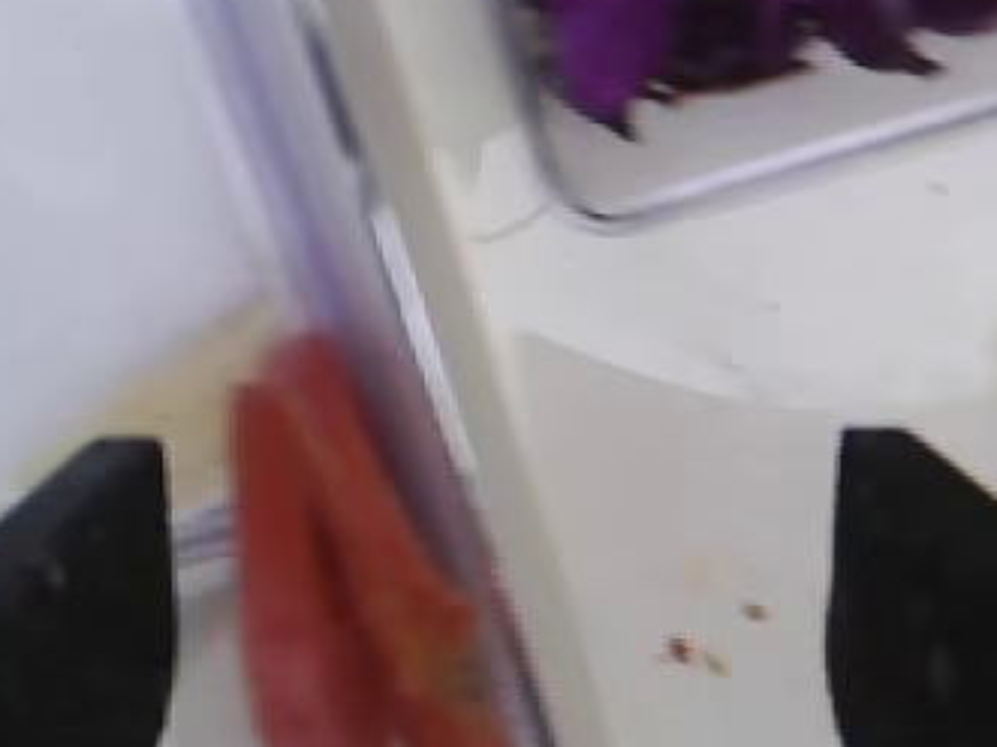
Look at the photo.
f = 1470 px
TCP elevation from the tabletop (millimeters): 128
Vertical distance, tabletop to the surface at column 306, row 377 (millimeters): 33
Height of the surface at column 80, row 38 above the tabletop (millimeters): 0
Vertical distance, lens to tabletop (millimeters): 238
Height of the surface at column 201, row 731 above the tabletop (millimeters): 43
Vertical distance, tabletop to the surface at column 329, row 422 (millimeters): 39
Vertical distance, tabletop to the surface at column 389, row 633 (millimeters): 43
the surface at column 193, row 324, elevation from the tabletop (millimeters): 0
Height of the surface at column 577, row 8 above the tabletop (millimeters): 36
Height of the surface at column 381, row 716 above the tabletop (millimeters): 43
